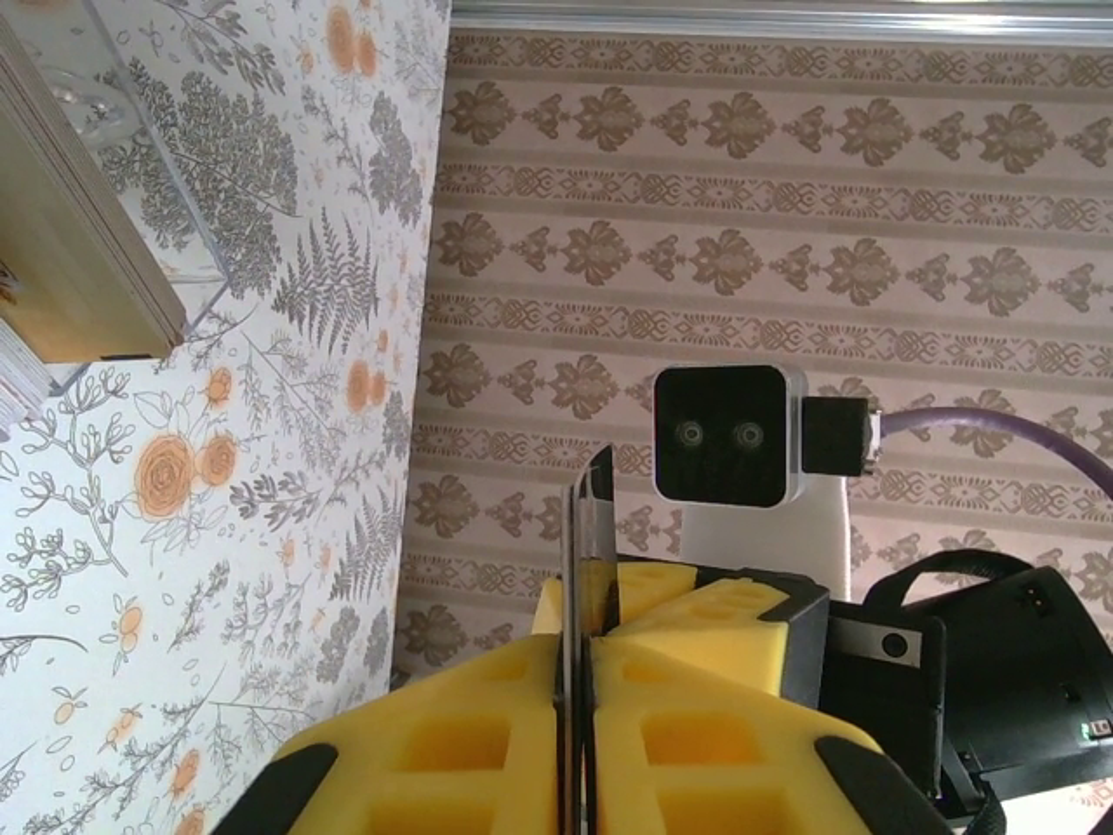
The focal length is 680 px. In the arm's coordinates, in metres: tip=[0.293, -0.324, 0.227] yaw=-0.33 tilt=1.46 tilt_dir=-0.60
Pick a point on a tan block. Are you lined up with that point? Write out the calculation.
Tan block: pixel (70, 261)
Where the gripper would land if lowered vertically: left of the image
Offset right in the image ≈ 0.071 m
Offset up in the image ≈ 0.020 m
Image right, in the arm's axes = (cos(yaw), sin(yaw)) = (cos(-0.33), sin(-0.33)) = (0.946, -0.324)
Image up, in the arm's axes = (-sin(yaw), cos(yaw)) = (0.324, 0.946)
Move = offset right × image right + offset up × image up = 0.071 × (0.946, -0.324) + 0.020 × (0.324, 0.946) = (0.074, -0.004) m
Target = tip + move = (0.293, -0.324) + (0.074, -0.004) = (0.367, -0.328) m
Length of the move = √(0.074² + (-0.004)²) = 0.074 m
Lined up (within 0.02 m)? 0.074 ≥ 0.02, so no
